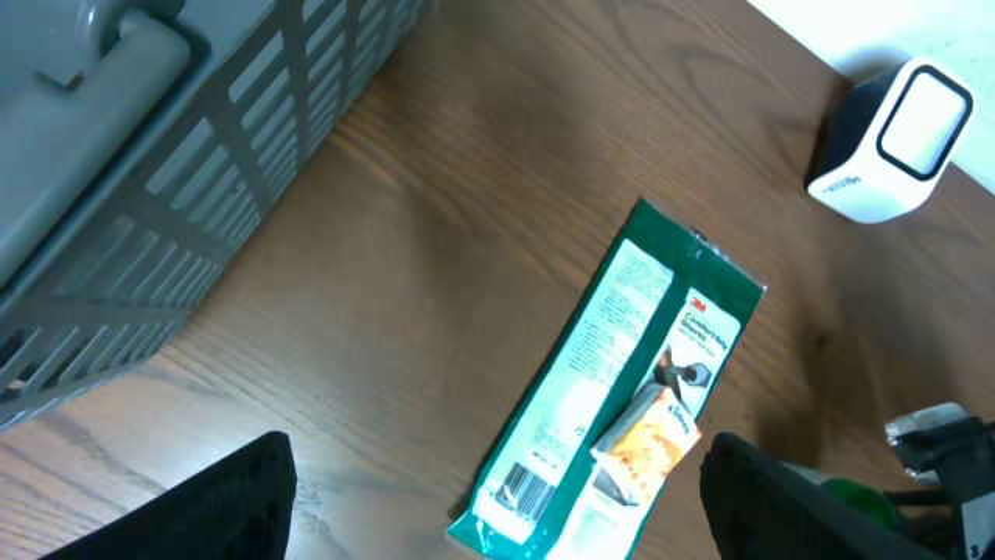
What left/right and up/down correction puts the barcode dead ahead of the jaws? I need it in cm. It needs 1.6 cm to the right and 22.4 cm down.
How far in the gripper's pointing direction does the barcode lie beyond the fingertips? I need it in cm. Looks like 18.5 cm.
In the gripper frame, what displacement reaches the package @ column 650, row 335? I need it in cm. The TCP reaches the package @ column 650, row 335 after a tool-frame translation of 11.9 cm to the right, 14.4 cm down and 27.4 cm forward.
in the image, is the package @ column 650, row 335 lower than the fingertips No.
